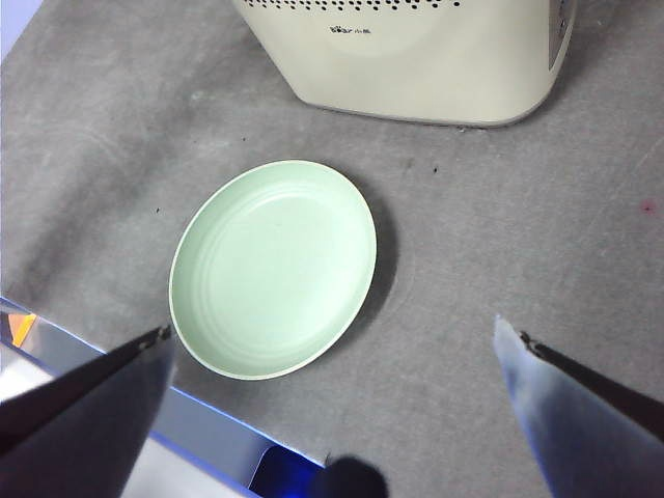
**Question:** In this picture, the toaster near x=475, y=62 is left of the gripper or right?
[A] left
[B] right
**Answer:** B

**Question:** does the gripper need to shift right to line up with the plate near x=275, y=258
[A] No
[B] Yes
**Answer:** A

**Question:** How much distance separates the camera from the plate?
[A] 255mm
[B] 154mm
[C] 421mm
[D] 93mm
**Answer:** C

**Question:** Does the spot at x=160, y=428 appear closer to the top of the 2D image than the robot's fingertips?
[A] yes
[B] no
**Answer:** B

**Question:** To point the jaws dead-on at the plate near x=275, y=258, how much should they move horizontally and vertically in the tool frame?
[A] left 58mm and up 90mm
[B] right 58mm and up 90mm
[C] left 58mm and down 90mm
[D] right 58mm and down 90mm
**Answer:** C

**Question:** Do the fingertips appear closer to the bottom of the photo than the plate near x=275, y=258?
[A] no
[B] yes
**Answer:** B

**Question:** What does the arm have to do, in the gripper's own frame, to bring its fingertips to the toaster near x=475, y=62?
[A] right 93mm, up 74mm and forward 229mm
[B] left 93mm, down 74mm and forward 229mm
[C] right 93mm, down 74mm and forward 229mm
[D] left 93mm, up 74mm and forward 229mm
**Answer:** A

